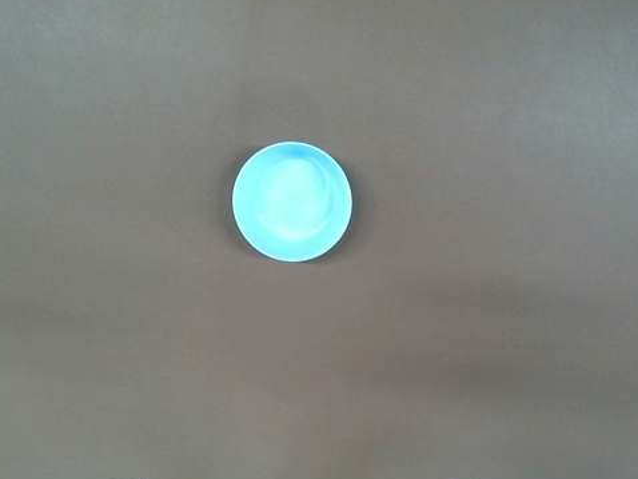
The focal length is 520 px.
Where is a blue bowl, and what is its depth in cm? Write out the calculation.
Pixel: (292, 202)
Edge pixels: (231, 202), (353, 202)
Span in pixels = 353 - 231 = 122 px
Real span ≈ 12.3 cm
Distance = focal length · real span / span in pixels = 520 · 12.3 / 122 = 52.4 cm
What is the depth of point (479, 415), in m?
0.65
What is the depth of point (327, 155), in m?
0.51
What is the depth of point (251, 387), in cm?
63.3
